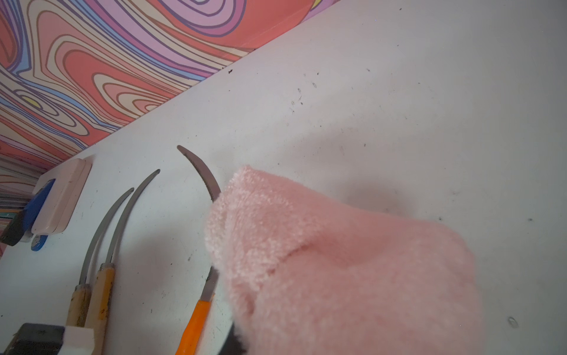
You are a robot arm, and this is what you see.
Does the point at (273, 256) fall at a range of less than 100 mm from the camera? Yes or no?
Yes.
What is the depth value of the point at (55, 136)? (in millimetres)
550 mm.
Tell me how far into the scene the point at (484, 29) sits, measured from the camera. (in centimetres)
23.2 cm.
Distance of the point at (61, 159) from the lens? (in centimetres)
62.2 cm.
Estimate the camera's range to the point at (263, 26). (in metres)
0.405 m.
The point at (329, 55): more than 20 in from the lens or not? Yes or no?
No.
